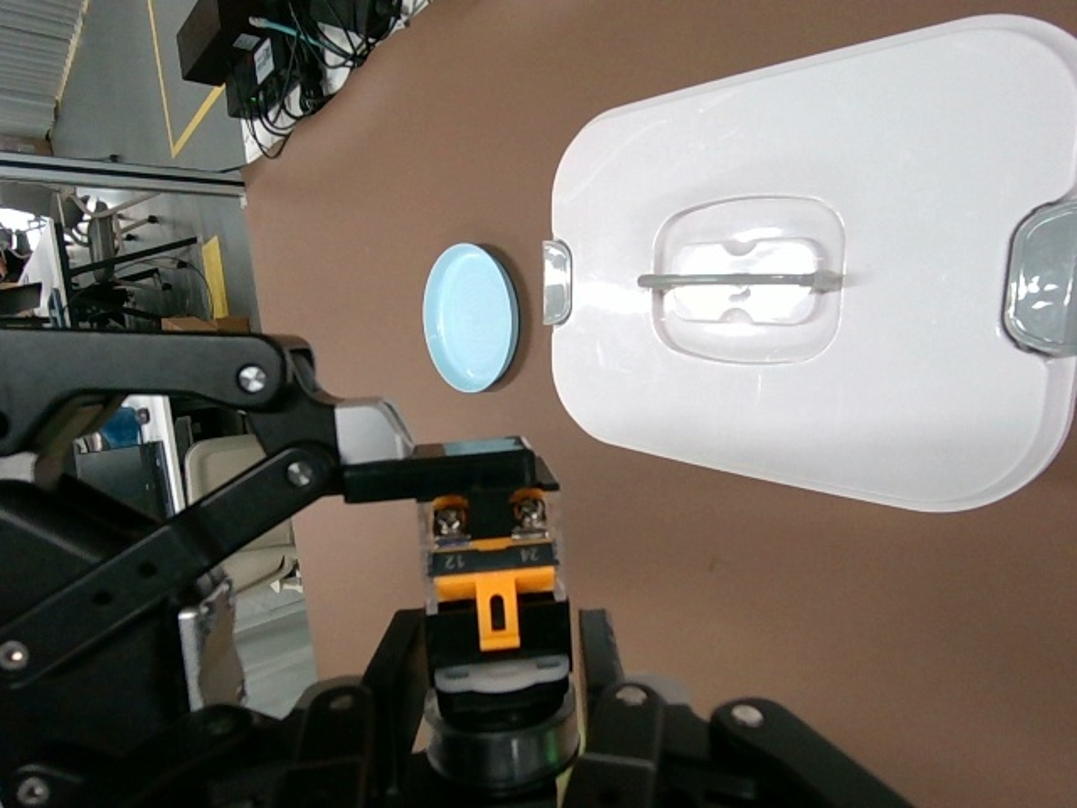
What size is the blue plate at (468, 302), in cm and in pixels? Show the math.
Actual size: about 17.7 cm
Edge pixels: (471, 244), (471, 391)
Apparent size = 391 - 244 = 147 px
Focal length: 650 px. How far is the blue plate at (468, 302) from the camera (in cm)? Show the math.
Distance = focal length * actual size / apparent size = 650 * 17.7 / 147 = 78.3 cm
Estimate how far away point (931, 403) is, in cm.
32.1
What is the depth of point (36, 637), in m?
0.12
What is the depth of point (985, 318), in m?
0.30
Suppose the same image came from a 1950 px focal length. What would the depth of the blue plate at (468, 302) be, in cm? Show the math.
Distance = focal length * actual size / apparent size = 1950 * 17.7 / 147 = 234.8 cm
